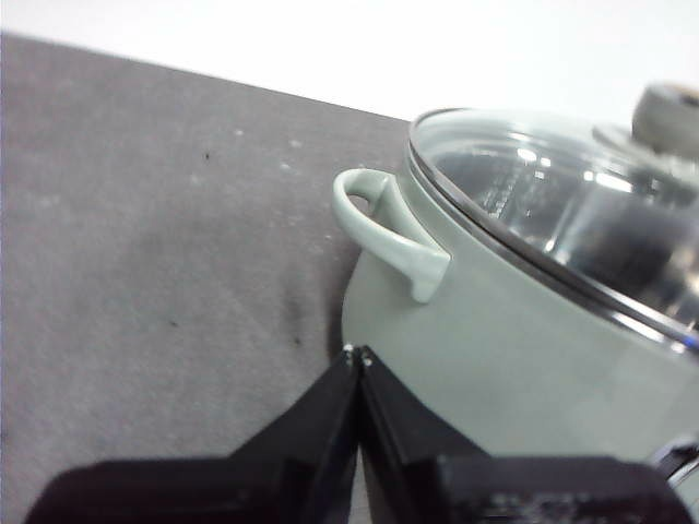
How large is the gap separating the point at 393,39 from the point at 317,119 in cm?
18.4

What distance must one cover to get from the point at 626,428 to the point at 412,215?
0.111 meters

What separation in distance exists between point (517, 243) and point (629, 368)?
0.174 feet

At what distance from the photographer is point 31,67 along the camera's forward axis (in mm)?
555

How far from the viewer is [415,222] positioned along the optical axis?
209 millimetres

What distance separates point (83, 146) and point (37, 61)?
230 mm

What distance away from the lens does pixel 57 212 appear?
0.349m

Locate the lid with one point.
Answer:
(557, 209)

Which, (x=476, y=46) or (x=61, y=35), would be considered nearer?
(x=61, y=35)

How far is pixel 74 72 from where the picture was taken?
1.884ft

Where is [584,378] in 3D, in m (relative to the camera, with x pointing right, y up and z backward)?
(0.076, -0.039, -0.168)

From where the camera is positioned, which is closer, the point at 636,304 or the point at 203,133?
the point at 636,304

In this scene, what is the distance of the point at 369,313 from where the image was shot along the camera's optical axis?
245 mm

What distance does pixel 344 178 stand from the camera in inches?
8.68

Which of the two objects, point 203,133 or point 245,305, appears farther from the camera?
point 203,133

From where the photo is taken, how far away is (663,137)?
0.223 m

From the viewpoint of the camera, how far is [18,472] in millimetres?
202

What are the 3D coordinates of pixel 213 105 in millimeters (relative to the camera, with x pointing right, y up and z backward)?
(-175, 191, -602)
